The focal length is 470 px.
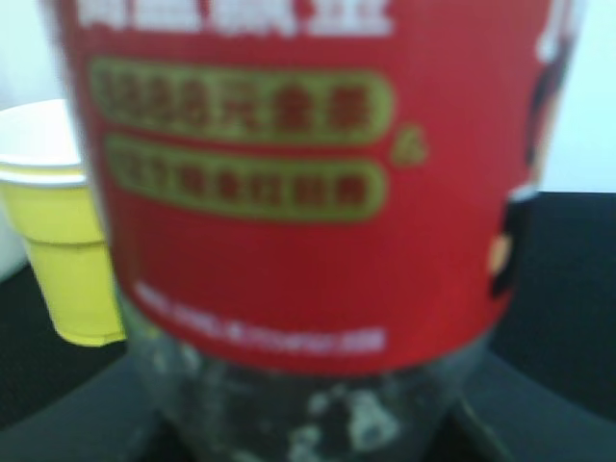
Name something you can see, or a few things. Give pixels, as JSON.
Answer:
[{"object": "cola", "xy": [308, 211]}]

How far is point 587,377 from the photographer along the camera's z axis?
8.48 inches

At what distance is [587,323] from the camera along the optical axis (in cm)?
24.7

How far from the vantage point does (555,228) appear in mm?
330

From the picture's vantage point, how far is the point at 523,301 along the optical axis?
26.0 cm
